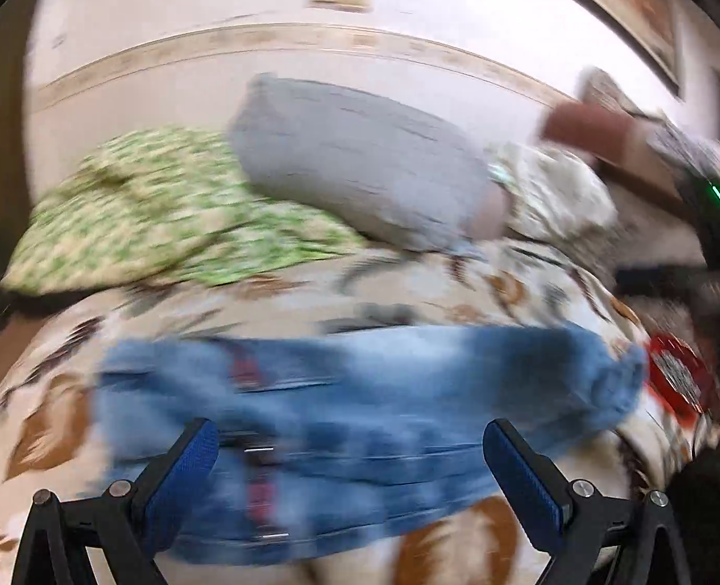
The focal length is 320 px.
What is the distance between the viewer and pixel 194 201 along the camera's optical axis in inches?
17.75

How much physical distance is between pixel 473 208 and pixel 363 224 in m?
0.271

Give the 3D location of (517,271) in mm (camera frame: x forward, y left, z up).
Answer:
(633, -341, 52)

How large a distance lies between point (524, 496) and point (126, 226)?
58.3cm

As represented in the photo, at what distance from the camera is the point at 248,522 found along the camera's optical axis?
157mm

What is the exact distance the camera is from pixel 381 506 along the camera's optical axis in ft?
0.611

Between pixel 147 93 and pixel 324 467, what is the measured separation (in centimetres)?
104.9

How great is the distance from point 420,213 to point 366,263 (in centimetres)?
14.2

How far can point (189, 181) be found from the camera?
48.3cm

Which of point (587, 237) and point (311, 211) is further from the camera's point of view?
point (587, 237)

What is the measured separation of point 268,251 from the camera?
525 mm

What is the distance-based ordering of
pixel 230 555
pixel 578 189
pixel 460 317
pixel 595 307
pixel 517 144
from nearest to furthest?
pixel 230 555
pixel 460 317
pixel 595 307
pixel 578 189
pixel 517 144

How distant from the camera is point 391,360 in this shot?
0.281m

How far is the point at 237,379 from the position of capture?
0.222 meters

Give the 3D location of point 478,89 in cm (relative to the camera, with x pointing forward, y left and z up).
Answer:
(88.3, -40.8, 71.1)

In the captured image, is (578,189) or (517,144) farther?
(517,144)

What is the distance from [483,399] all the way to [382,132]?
0.567 m

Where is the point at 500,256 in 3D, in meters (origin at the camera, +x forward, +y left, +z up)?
(0.699, -0.330, 0.091)

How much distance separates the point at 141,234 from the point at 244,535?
1.520ft

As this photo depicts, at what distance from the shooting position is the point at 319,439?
21.2cm

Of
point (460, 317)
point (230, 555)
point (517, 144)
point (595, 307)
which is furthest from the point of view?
point (517, 144)

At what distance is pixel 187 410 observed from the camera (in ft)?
0.623

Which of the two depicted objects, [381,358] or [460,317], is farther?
[460,317]
